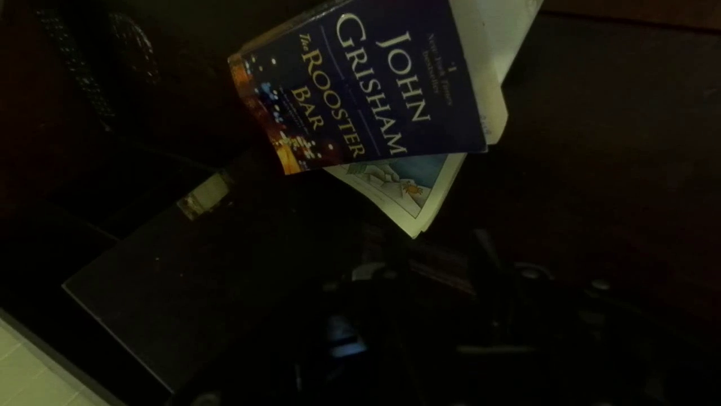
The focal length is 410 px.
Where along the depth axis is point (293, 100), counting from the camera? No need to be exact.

12 inches

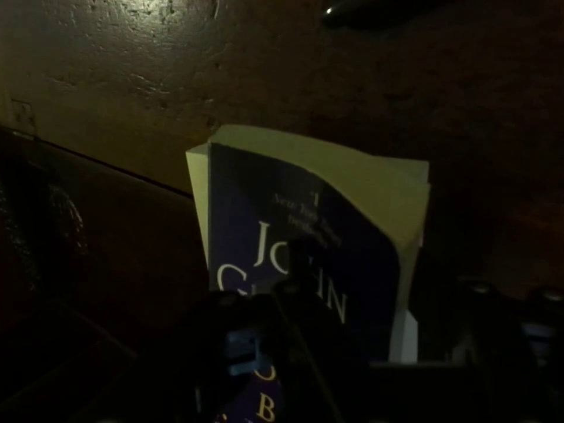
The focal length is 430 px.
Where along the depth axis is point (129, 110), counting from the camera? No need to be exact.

12 inches

